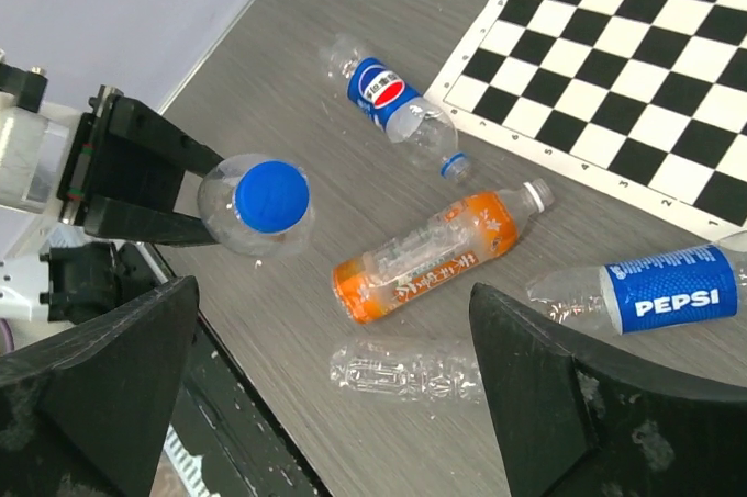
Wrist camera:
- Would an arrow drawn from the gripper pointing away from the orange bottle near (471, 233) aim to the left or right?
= left
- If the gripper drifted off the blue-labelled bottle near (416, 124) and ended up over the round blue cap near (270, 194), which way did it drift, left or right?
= left
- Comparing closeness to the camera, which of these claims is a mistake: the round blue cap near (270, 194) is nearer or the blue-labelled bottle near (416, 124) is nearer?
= the blue-labelled bottle is nearer
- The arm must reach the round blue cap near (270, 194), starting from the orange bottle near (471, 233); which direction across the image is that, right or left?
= left
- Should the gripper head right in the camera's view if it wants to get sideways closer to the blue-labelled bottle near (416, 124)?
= yes
